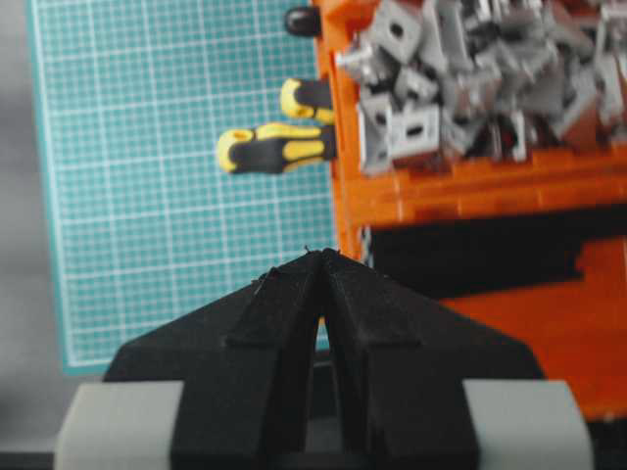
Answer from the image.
Distance from camera to the green cutting mat at [168, 196]: does it exceed 30 cm?
Yes
Where in the image can you see any corner brachets?
[460, 88]
Give me the depth of the spot at pixel [620, 197]. I need it in centimetres.
Roughly 29.2 cm
Depth estimate for the container rack at [460, 191], please. I need it in centimetres.
Roughly 28.8 cm
